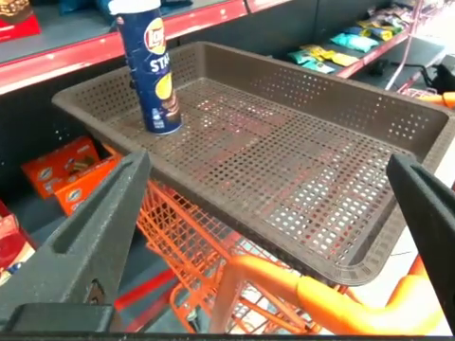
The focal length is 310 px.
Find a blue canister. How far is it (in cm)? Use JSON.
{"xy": [139, 22], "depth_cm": 42.0}
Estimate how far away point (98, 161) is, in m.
0.77
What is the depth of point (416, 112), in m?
0.49
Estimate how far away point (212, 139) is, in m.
0.54
